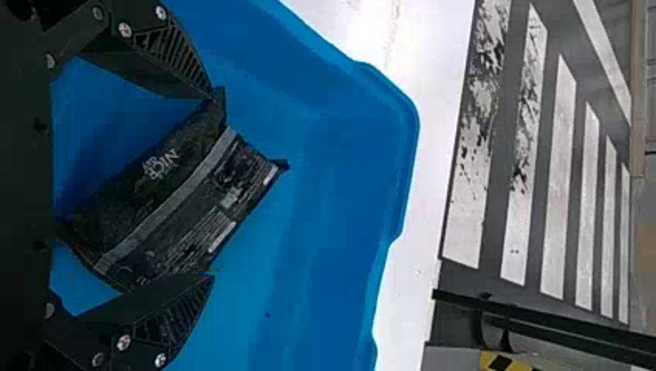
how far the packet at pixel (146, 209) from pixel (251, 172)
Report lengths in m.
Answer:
0.07 m.
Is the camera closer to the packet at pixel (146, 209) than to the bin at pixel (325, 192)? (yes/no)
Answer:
Yes.
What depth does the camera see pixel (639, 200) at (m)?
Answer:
5.33 m.
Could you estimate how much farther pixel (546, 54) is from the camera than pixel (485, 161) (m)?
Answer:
0.81 m.
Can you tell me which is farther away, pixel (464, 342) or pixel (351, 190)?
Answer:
Pixel (464, 342).
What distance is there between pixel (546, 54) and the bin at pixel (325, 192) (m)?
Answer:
3.46 m.
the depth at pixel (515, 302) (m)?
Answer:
2.38 m.
